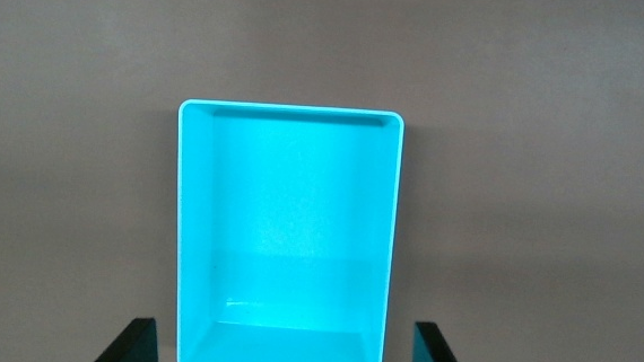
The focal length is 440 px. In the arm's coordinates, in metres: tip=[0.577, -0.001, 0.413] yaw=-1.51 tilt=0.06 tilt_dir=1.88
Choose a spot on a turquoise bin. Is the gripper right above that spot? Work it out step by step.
Turquoise bin: pixel (288, 187)
Where the gripper would land: (323, 177)
Gap right in the picture: about -0.045 m
Gap up in the picture: about -0.014 m
Picture right, in the arm's axes = (cos(yaw), sin(yaw)) = (cos(-1.51), sin(-1.51)) = (0.061, -0.998)
Picture up, in the arm's axes = (-sin(yaw), cos(yaw)) = (0.998, 0.061)
Move = gap right * picture right + gap up * picture up = -0.045 * (0.061, -0.998) + (-0.014) * (0.998, 0.061) = (-0.017, 0.044) m
Target = tip + move = (0.577, -0.001) + (-0.017, 0.044) = (0.560, 0.043) m
Distance to move = sqrt((-0.017)^2 + 0.044^2) = 0.047 m
Lined up (within 0.02 m)? 0.047 >= 0.02, so no
